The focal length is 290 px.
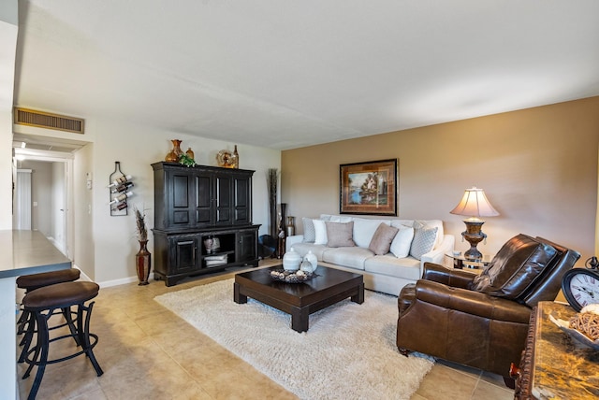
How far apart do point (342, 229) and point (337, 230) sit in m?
0.08

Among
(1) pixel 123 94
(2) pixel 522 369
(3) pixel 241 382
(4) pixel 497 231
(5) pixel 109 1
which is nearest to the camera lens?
(2) pixel 522 369

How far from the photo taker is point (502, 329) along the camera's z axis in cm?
192

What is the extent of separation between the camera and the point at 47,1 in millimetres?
1660

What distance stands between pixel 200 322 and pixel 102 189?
2541 millimetres

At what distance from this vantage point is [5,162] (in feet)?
9.68

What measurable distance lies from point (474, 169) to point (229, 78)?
3.36 meters

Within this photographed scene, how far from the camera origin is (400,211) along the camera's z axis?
468cm

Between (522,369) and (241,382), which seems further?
(241,382)

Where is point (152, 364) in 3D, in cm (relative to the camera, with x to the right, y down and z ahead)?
(-113, 126, 222)

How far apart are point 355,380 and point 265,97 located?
279cm

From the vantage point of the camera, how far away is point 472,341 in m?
2.01

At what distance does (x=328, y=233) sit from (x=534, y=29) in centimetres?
342

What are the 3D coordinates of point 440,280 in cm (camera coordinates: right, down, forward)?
(131, 75, 270)

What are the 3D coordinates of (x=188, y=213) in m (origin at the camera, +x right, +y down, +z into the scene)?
(-1.71, 0.21, 4.48)

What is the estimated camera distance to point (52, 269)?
1387 mm

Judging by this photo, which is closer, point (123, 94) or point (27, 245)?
point (27, 245)

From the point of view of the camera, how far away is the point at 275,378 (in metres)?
2.05

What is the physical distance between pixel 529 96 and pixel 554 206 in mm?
1306

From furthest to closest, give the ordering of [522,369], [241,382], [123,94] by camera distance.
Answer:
[123,94]
[241,382]
[522,369]

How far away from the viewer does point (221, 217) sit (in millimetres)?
4898

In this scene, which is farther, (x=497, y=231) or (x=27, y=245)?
(x=497, y=231)

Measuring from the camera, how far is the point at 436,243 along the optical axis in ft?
12.6
